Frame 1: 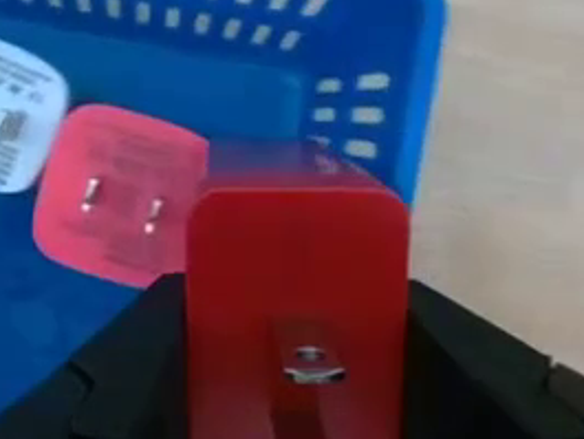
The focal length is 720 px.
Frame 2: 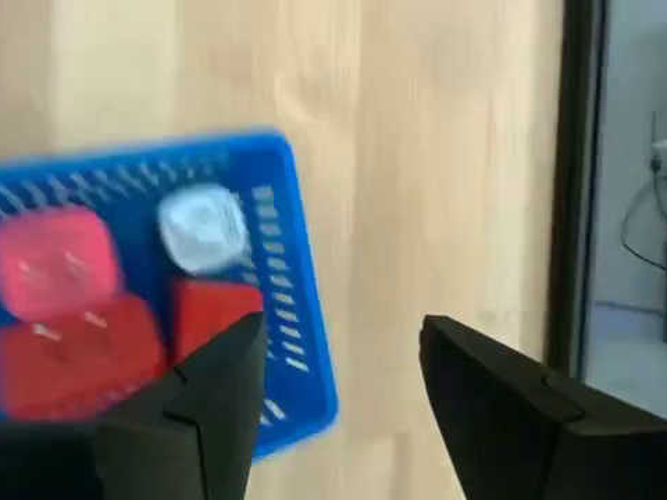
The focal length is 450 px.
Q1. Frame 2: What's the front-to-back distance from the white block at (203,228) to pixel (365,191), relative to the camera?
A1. Approx. 8.0 cm.

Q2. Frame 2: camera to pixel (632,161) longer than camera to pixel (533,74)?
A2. Yep.

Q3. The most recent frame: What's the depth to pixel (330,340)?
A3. Approx. 23.3 cm.

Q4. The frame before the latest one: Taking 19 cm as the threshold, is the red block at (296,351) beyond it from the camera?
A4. Nope.

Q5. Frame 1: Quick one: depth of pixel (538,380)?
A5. Approx. 7.4 cm.

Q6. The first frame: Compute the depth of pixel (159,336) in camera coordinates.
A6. Approx. 8.1 cm.

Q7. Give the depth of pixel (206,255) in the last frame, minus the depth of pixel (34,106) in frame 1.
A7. 2.5 cm.

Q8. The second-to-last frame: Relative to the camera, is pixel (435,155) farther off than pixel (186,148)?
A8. Yep.

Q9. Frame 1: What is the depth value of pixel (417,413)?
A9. Approx. 9.1 cm.

